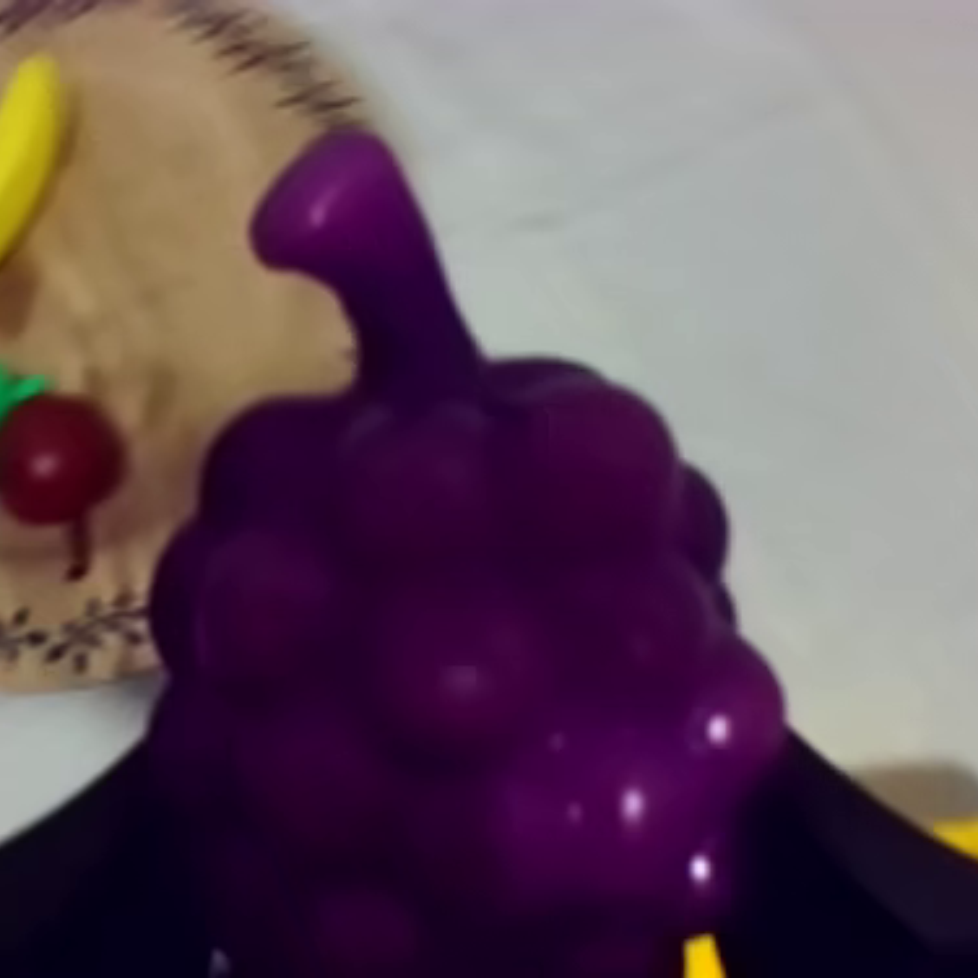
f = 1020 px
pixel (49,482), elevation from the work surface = 3.9 centimetres.
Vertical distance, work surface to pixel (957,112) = 0.0 centimetres.
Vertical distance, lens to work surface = 37.4 centimetres.
